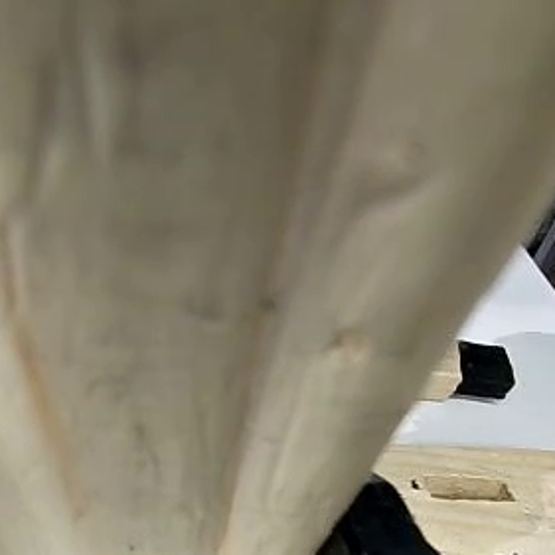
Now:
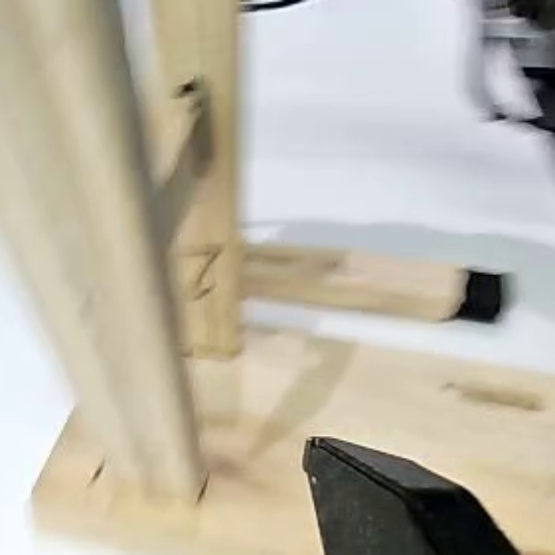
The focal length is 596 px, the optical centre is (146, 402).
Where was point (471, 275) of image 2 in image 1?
[464, 347]
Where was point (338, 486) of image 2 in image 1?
on the gripper
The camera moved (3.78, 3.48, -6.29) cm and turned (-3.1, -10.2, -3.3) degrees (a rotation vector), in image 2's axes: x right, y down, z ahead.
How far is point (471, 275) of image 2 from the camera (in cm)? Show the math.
Match in image 1: (464, 347)
Lens distortion: small
With the camera's turn undone = (464, 347) rotated by (3.1, 10.2, 3.3) degrees = (623, 329)
Disparity in x = 623 - 471 = 152 px
Pixels from centre = 623 - 146 = 477 px
Depth = (focal length * move right - pixels from centre * move ahead) / disparity = (596 * 3.78 - 477 * (-6.29)) / 152 = (2252.88 - (-3000.33)) / 152 = 5253.21 / 152 = 34.6 cm
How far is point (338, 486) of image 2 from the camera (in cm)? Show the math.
Match in image 1: it moves with the camera, so can't triangulate
Depth ~ 9.0 cm
